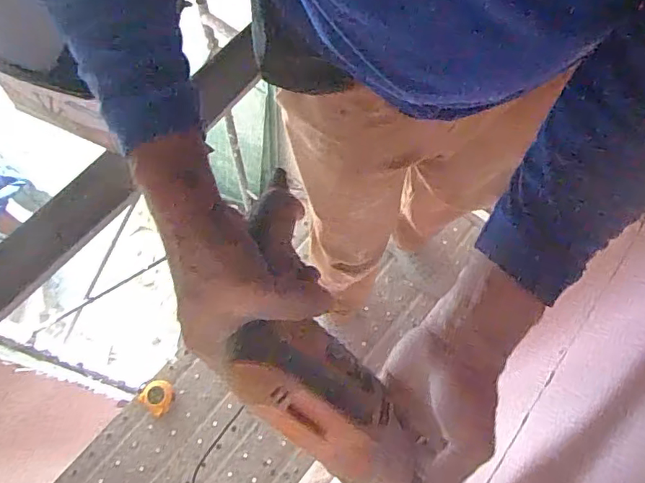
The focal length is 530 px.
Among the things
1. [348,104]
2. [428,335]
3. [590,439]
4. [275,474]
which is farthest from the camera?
[275,474]

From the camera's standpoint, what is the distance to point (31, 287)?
48.7cm

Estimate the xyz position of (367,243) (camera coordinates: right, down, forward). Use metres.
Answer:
(0.069, 0.003, 0.803)

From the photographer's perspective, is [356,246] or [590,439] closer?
[590,439]

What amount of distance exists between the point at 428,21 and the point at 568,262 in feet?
0.618

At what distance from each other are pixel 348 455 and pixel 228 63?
425 mm

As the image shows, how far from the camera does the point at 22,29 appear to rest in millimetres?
461

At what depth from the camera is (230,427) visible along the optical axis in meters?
1.198

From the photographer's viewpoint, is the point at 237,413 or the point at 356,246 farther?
the point at 237,413

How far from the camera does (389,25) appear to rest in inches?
13.65

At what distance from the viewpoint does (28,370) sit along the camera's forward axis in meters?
1.204

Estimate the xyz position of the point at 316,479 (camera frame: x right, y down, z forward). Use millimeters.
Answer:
(-13, 521, 1155)

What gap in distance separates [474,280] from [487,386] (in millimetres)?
78

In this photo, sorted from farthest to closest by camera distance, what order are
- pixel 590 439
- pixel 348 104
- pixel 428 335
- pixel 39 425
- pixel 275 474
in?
pixel 39 425, pixel 275 474, pixel 348 104, pixel 428 335, pixel 590 439

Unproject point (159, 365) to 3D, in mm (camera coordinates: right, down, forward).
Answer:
(-864, 658, 2791)

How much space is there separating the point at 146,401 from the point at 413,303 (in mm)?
686

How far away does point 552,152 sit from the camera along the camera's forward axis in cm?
35.9

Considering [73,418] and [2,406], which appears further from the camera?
[73,418]

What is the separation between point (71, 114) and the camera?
19.06 inches

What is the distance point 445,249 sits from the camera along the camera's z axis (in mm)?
1397

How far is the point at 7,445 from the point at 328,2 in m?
1.345

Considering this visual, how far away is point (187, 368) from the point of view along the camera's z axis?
124.5 centimetres

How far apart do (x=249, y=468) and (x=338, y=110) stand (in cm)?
90.5
